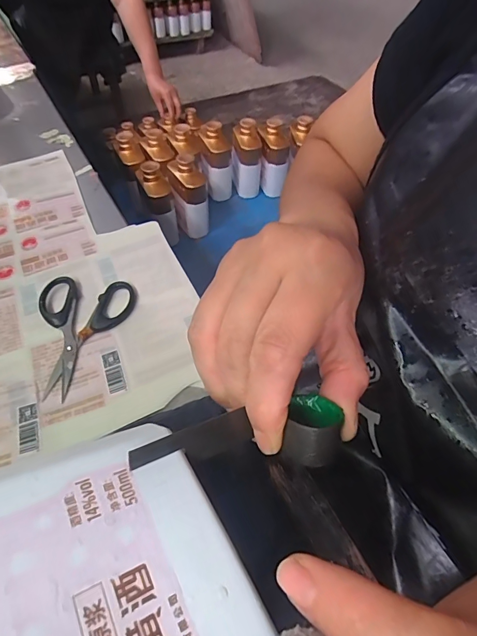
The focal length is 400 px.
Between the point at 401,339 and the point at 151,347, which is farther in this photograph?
the point at 151,347

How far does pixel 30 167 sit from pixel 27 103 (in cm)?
19.4

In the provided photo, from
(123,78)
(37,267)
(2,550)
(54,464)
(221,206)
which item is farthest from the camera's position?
(123,78)

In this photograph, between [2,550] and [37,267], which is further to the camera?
[37,267]

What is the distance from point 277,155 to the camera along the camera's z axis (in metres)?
0.949

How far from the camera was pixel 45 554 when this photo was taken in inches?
4.12

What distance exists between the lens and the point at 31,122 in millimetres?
579

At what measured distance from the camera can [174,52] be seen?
2464mm

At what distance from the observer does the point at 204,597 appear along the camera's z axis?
110 millimetres

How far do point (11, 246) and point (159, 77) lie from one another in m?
1.141

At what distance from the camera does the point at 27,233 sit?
1.399 feet

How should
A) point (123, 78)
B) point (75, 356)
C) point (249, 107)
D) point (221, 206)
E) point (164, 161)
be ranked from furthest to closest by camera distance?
point (123, 78)
point (249, 107)
point (221, 206)
point (164, 161)
point (75, 356)

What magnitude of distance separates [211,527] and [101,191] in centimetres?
43.9

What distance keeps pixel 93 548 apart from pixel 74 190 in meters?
0.450

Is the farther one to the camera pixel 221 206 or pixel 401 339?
pixel 221 206

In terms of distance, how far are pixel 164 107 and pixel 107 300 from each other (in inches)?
46.14

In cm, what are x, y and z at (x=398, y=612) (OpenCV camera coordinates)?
(3.4, 6.3, 8.4)

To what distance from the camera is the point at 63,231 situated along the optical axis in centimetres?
42.6

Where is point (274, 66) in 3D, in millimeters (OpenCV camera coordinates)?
(221, -1544, 2429)

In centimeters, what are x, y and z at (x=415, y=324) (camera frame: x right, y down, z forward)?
(8.7, 0.3, 19.5)

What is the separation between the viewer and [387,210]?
0.230 m

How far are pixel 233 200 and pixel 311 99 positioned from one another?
107.8 cm

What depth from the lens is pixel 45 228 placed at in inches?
16.91
